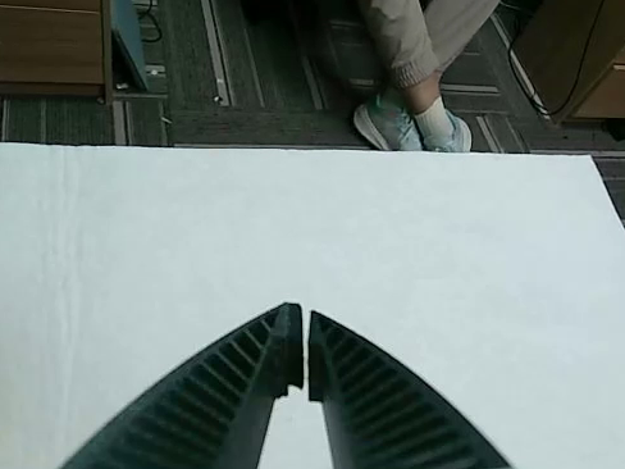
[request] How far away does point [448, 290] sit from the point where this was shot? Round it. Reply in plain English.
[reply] It's about 36 centimetres away.
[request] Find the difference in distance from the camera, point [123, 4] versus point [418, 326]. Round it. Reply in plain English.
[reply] That's about 105 centimetres.
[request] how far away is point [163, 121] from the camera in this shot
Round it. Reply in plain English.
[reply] That's 134 centimetres.
